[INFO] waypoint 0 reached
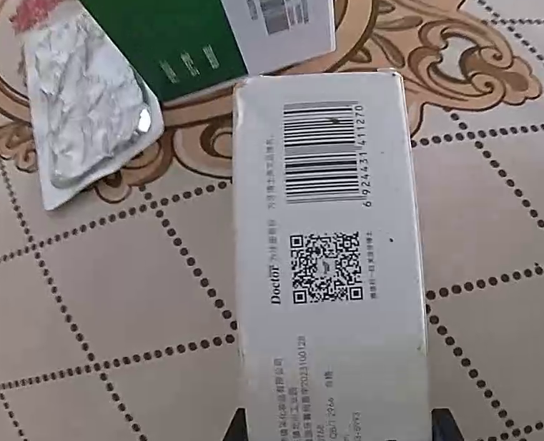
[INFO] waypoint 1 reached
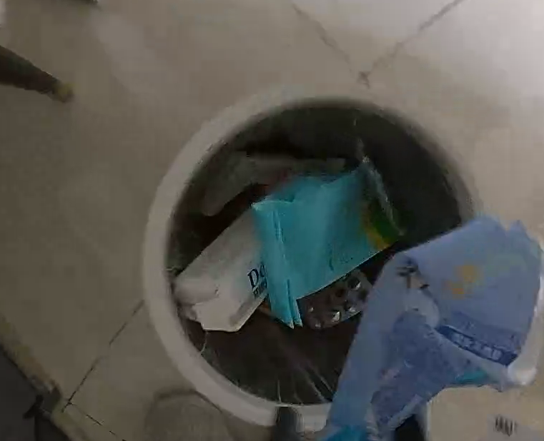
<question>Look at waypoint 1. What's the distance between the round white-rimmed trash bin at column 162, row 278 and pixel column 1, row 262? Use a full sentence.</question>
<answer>The direct distance between the round white-rimmed trash bin at column 162, row 278 and pixel column 1, row 262 works out to 36.6 cm.</answer>
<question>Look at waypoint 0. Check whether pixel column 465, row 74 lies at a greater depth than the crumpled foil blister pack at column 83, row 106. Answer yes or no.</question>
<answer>no</answer>
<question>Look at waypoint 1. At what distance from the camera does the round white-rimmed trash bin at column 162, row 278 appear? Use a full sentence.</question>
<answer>The round white-rimmed trash bin at column 162, row 278 is at a depth of 27.7 cm.</answer>
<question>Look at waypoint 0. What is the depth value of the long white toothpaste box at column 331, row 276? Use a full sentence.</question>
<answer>The distance between the lens and the long white toothpaste box at column 331, row 276 is 10.0 cm.</answer>
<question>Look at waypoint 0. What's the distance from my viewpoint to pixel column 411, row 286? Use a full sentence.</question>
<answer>By my estimate, pixel column 411, row 286 is 9.8 cm from the camera.</answer>
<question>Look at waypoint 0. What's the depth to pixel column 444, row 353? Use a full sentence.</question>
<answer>The distance from the camera to pixel column 444, row 353 is 16.3 cm.</answer>
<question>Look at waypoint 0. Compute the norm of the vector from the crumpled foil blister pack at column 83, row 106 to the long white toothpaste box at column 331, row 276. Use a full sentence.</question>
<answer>The 3D distance between the crumpled foil blister pack at column 83, row 106 and the long white toothpaste box at column 331, row 276 comes to 19.0 cm.</answer>
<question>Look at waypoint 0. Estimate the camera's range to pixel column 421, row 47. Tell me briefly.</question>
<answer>The camera depth at pixel column 421, row 47 is 20.1 cm.</answer>
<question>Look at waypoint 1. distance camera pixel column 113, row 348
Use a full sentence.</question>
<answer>The range from the camera to pixel column 113, row 348 is 53.7 cm.</answer>
